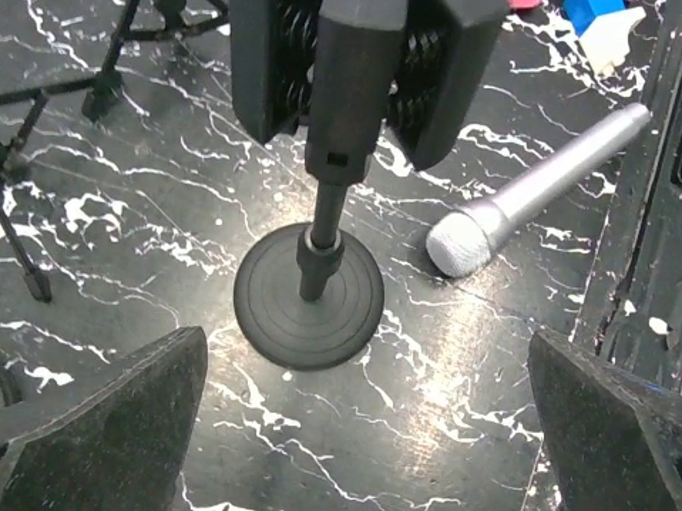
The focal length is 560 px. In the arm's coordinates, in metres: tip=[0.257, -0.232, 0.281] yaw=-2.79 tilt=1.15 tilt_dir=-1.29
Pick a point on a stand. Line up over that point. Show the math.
Stand: pixel (366, 32)
Where the gripper would land: (312, 395)
Offset right in the picture ≈ -0.010 m (measured in the arm's xy plane; from this camera angle, the point appears right of the landing spot)
Offset up in the picture ≈ 0.047 m
Picture right, in the arm's axes = (cos(yaw), sin(yaw)) = (cos(-2.79), sin(-2.79)) = (-0.939, -0.344)
Picture up, in the arm's axes = (-sin(yaw), cos(yaw)) = (0.344, -0.939)
Move = offset right × picture right + offset up × picture up = -0.010 × (-0.939, -0.344) + 0.047 × (0.344, -0.939) = (0.026, -0.041) m
Goal = tip + move = (0.257, -0.232) + (0.026, -0.041) = (0.283, -0.273) m
Distance to move = √(0.026² + (-0.041)²) = 0.049 m
Lined up before moving (within 0.02 m)? 0.049 ≥ 0.02, so no
